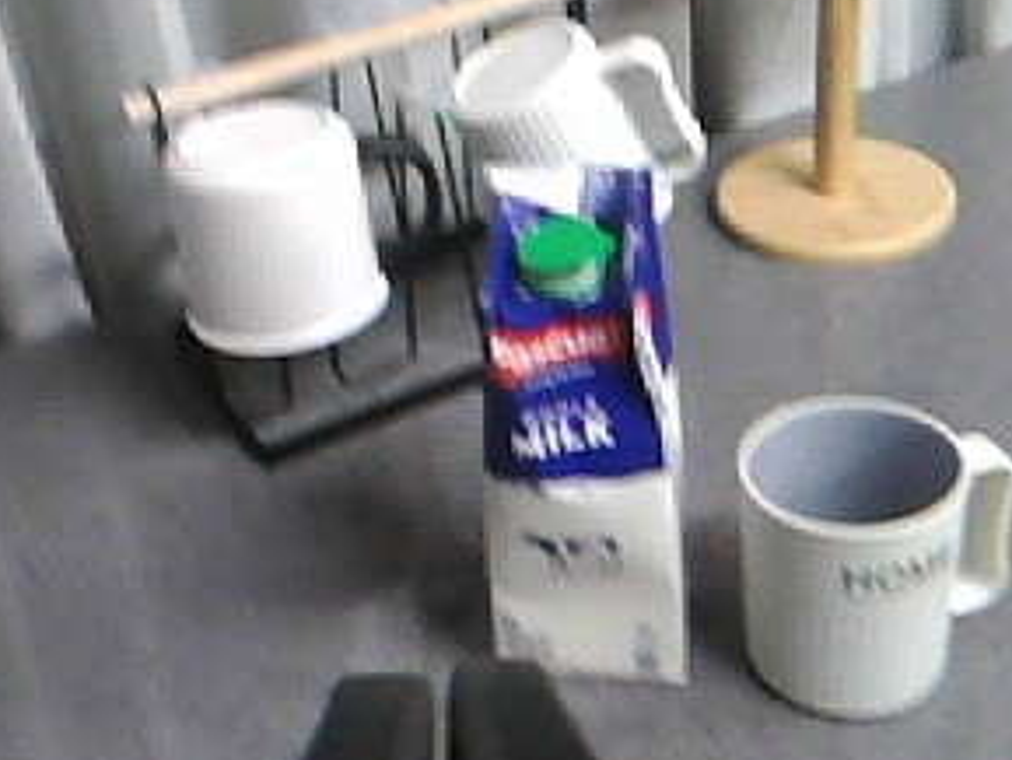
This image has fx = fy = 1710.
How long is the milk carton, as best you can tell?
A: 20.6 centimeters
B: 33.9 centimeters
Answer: A
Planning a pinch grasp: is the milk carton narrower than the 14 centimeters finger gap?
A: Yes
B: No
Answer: A
